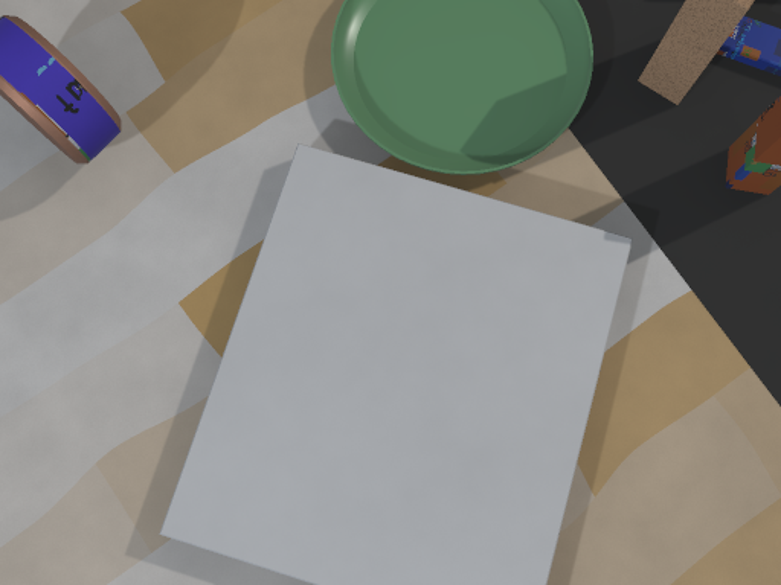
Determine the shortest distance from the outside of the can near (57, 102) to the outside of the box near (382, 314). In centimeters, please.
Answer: 9.7 cm
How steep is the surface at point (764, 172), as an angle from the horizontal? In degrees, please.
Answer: 90°
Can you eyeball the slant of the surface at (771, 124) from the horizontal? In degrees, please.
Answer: 90°
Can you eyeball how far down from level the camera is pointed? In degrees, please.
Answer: 77°
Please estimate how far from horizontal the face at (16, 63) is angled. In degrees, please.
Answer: 6°
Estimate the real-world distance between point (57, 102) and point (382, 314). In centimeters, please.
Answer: 20.4 cm
